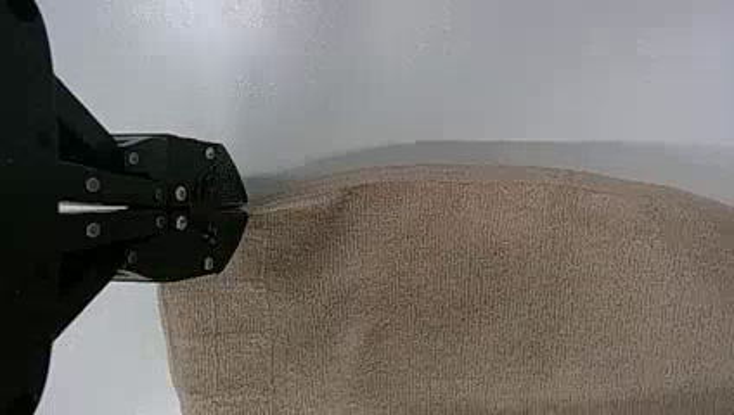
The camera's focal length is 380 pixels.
[INFO] the spot at (172,51) depth (metres): 0.201
[INFO] the spot at (605,173) depth (from camera) (metres): 0.190
[INFO] the spot at (393,236) observed depth (metres): 0.203
[INFO] depth reading for the spot at (302,56) (metres): 0.192
[INFO] lens-to-spot at (90,383) distance (metres): 0.238
